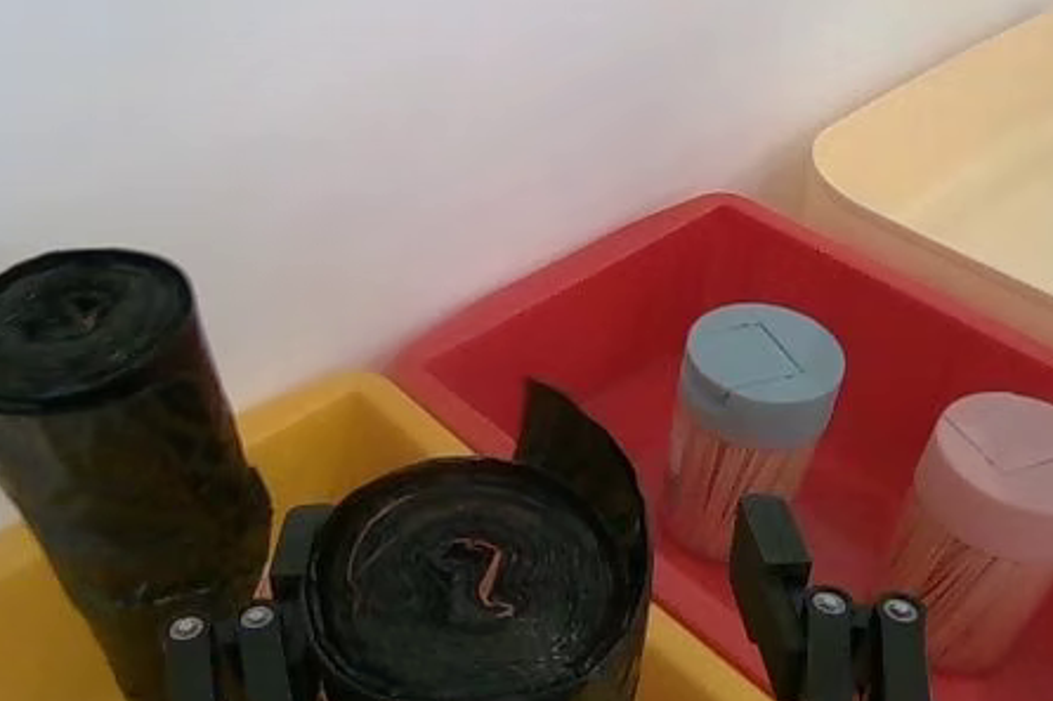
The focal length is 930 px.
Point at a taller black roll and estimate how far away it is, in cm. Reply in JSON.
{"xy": [79, 381], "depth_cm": 15.8}
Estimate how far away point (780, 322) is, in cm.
30.9
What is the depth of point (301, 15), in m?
0.233
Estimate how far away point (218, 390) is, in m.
0.185
